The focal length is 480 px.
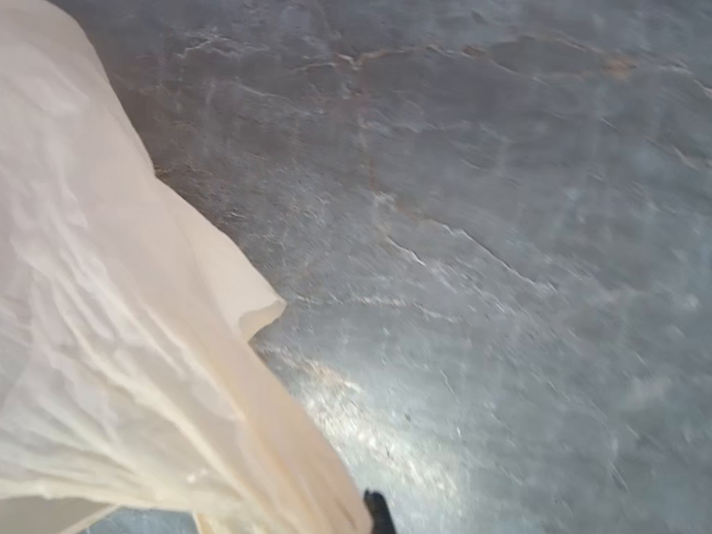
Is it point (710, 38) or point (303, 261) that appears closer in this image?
point (710, 38)

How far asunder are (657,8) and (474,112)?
0.087 meters

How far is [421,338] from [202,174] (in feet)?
0.517

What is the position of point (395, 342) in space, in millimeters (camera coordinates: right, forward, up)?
(22, 268, -39)

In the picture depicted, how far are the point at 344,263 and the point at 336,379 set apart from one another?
65 mm

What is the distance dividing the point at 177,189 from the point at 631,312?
258mm

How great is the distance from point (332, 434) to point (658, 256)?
194mm

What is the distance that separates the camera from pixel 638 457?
24.2cm

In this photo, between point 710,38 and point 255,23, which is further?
point 255,23

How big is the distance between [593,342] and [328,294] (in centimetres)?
13.9

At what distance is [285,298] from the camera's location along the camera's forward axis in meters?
0.283

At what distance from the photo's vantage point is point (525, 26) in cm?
22.5

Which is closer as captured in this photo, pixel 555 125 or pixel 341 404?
pixel 555 125

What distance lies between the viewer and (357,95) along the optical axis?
253mm

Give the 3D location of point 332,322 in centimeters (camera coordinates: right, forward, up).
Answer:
(-1.3, 27.7, -3.0)

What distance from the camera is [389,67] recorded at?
0.807ft

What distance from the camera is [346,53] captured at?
0.823ft

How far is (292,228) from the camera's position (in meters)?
0.275

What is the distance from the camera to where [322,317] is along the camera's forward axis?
279 mm

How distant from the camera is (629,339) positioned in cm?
23.5

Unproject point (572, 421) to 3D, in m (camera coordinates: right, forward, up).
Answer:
(0.111, 0.248, -0.074)
